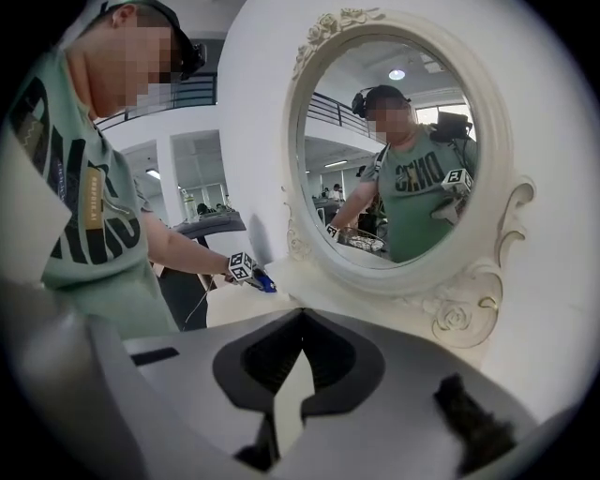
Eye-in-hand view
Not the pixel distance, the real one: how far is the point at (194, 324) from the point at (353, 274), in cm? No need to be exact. ~96 centimetres
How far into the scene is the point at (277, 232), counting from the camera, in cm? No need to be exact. ~76 centimetres
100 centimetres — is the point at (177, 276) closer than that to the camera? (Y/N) Y
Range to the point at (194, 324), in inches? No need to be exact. ~26 inches
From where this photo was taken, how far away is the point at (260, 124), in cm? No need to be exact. ~59 centimetres
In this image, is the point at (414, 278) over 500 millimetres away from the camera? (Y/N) N
